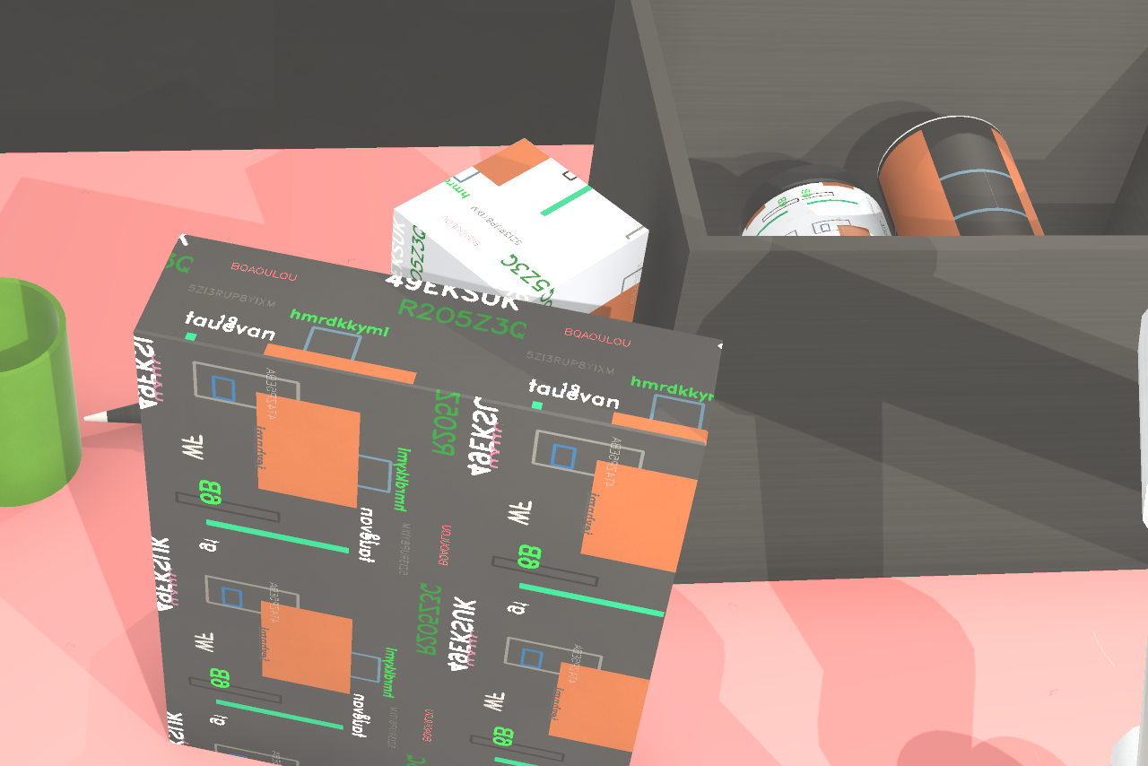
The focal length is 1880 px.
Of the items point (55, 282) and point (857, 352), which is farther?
point (55, 282)

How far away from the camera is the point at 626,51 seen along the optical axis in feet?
2.858

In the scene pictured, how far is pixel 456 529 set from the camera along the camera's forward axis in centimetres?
68.1

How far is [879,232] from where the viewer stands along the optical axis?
2.953 feet

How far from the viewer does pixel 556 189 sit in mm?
780

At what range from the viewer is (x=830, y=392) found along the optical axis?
0.819 metres

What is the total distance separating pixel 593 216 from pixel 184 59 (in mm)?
1485

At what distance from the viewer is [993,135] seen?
0.909 m

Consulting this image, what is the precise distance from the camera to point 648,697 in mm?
862

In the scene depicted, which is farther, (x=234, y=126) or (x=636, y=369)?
(x=234, y=126)

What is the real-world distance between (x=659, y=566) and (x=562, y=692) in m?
0.093

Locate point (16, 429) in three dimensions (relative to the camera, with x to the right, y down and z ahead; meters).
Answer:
(-0.256, 0.021, 0.861)

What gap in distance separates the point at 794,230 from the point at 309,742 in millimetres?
329

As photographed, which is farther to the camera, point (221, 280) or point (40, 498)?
point (40, 498)

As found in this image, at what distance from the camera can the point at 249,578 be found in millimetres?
723

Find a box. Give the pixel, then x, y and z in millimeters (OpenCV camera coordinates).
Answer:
[408, 513], at (-60, 47, 679)

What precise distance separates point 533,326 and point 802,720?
0.296 metres

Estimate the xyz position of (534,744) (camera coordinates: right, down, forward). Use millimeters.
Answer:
(-16, 148, 771)
